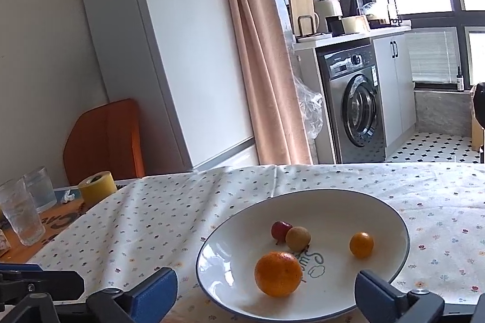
(1) Would the round orange at 278,272 need a longer hook than the yellow tape roll to pull it in to the camera?
Solution: no
(2) Which half of the picture (left or right) would you mask so that the part of the plate at 333,215 stays visible?
Solution: left
(3) Would a leftward swipe starting at the round orange at 278,272, as seen by the camera, head toward the yellow tape roll?
Solution: yes
(4) From the camera's view, the space between the yellow tape roll and the round orange at 278,272 lies on which side of the round orange at 278,272, right or left?
Solution: left
(5) If this were one lens of a stereo pair, which would show the smaller disparity between left and right images: the yellow tape roll or the round orange at 278,272?
Solution: the yellow tape roll
(6) Ignoring the half of the frame that the part of the plate at 333,215 is missing from, which half remains to look at, left or right?
Solution: right
